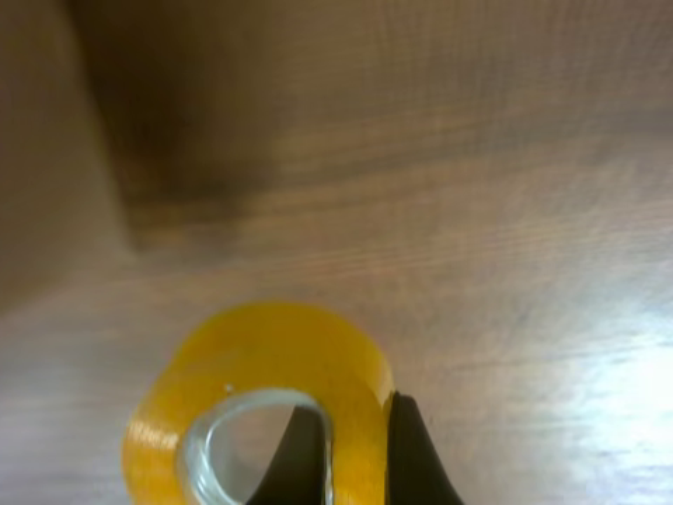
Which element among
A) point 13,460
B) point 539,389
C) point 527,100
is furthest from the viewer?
point 13,460

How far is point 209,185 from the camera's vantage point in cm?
18.0

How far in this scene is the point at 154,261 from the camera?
0.192 meters

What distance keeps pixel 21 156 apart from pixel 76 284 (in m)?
0.056

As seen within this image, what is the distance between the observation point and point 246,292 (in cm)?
18.9

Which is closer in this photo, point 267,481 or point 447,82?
point 267,481

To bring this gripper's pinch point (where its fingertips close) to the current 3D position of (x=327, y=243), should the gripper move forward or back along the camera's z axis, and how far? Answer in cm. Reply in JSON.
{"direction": "forward", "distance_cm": 8.4}

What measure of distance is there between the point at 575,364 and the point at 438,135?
104 mm

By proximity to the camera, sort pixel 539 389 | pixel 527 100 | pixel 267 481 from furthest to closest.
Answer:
pixel 539 389
pixel 527 100
pixel 267 481

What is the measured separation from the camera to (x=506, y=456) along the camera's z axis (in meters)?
0.189

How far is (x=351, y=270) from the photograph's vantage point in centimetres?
17.9

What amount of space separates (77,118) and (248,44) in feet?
0.248

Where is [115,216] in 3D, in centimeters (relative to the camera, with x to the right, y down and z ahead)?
(-9.0, -1.5, 19.0)

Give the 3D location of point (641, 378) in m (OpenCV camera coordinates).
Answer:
(0.119, 0.049, 0.171)

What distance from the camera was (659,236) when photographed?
0.158m

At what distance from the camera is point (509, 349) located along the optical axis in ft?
0.581

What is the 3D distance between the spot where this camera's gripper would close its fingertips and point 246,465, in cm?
14.9

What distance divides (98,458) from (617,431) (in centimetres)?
23.3

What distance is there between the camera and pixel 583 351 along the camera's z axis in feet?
0.566

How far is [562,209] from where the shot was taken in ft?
0.529

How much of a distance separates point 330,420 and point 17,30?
19.1 cm

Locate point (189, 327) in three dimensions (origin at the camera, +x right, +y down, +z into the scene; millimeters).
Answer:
(-62, 32, 197)

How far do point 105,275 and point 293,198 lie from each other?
0.294 ft

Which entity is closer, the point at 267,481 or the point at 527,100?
the point at 267,481

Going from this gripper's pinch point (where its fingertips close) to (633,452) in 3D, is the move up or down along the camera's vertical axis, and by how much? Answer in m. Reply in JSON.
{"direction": "down", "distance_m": 0.047}

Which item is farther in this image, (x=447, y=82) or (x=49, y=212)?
(x=49, y=212)

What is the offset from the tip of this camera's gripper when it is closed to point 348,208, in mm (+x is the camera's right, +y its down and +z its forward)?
(0, -51, 79)
